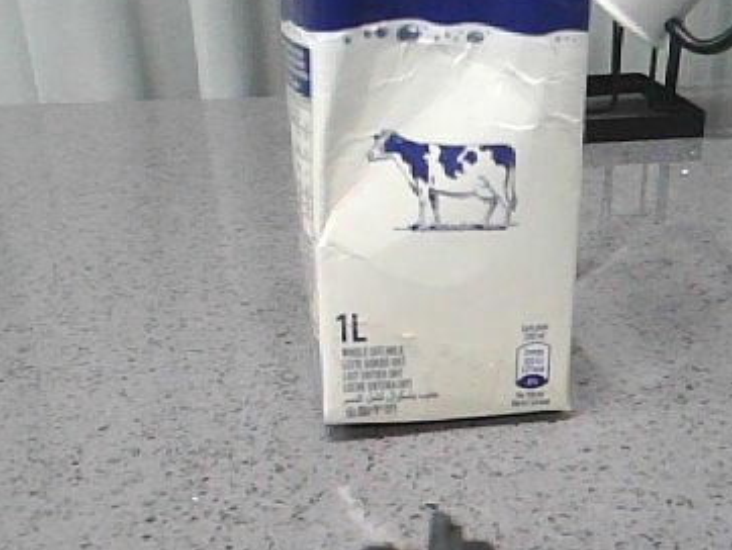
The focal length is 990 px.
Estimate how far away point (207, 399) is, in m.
0.314
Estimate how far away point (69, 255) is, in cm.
43.6
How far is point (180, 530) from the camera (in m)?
0.251
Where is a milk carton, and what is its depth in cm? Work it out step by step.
Position in the image: (433, 49)
Edges: (298, 181), (579, 181)
Span in pixels = 579 - 298 = 281 px
Real span ≈ 7.4 cm
Distance = focal length · real span / span in pixels = 990 · 7.4 / 281 = 26.1 cm
